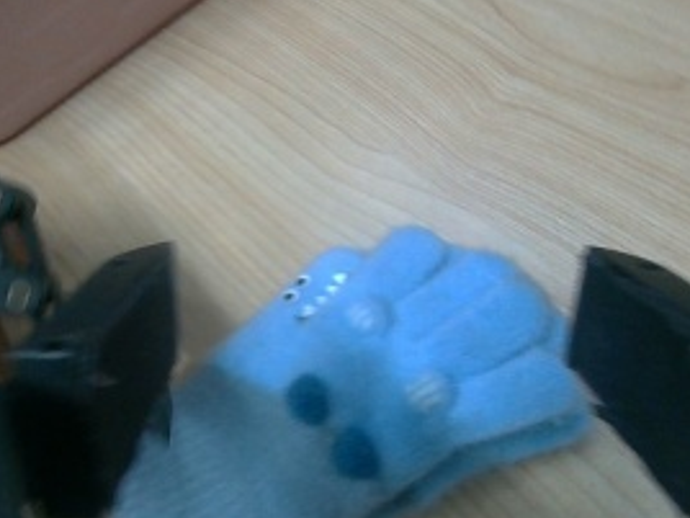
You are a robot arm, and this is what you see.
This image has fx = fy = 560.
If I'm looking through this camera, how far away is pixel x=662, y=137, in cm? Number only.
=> 20.5
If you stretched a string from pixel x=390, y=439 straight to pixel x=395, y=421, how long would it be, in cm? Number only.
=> 0.5
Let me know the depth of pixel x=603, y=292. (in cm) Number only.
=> 8.9
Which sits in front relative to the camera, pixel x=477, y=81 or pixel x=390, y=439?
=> pixel x=390, y=439
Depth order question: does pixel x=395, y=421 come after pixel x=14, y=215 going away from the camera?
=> yes
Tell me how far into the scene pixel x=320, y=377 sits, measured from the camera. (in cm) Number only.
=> 16.7
